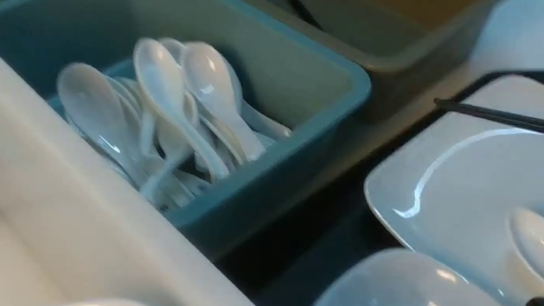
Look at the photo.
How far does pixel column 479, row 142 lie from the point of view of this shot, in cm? 61.6 cm
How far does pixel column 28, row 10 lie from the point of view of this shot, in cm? 64.8 cm
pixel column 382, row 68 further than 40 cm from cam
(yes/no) yes
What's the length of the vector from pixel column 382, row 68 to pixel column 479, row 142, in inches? 4.9 in
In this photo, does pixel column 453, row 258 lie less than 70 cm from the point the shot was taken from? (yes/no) yes
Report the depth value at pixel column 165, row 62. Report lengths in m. 0.606 m
